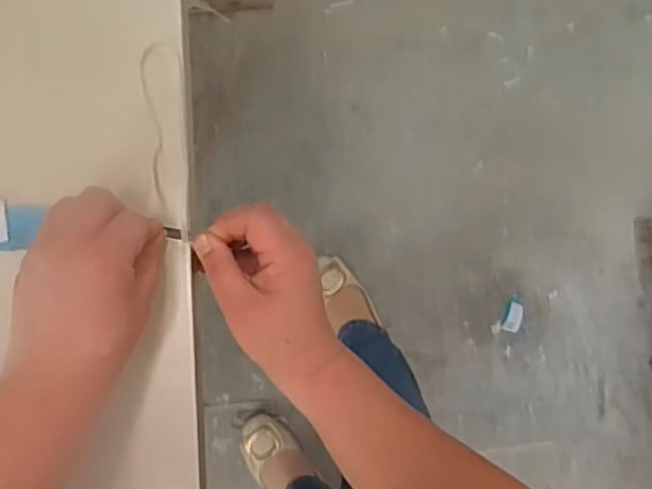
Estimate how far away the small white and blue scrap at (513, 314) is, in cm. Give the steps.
Edges: (518, 296), (505, 331)
Physical size ≈ 7.5 cm
Size in the image = √((518 − 505)² + (331 − 296)²) = 37 px
Focal length ≈ 620 px
Depth = focal length × physical size / size in the image = 620 × 7.5 / 37 = 125.7 cm
